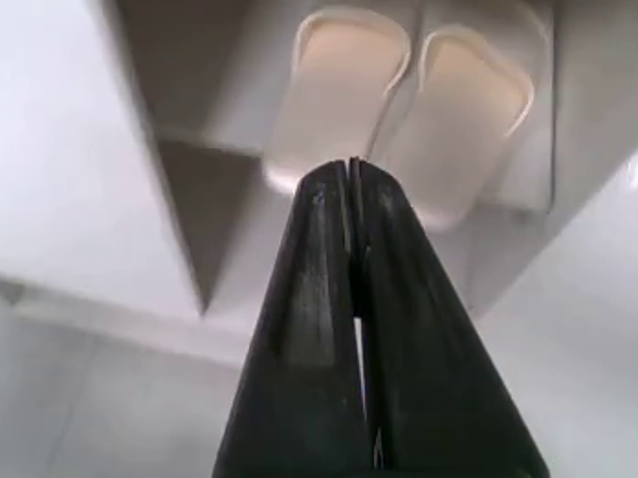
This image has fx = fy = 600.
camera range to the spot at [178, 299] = 62.6 centimetres
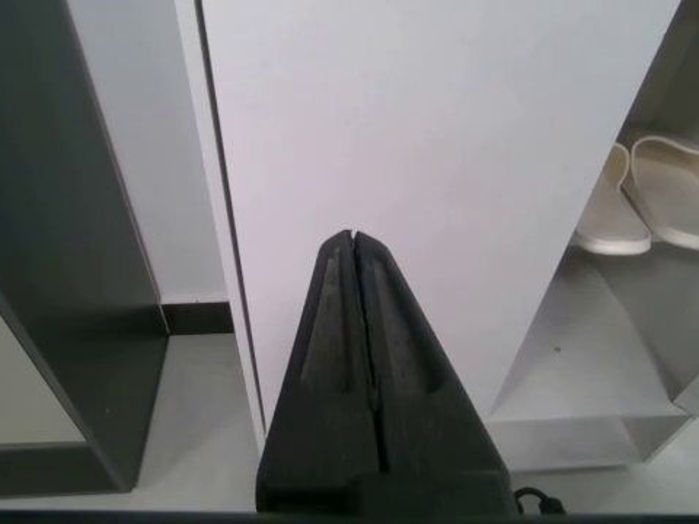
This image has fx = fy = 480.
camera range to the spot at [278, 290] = 35.6 centimetres
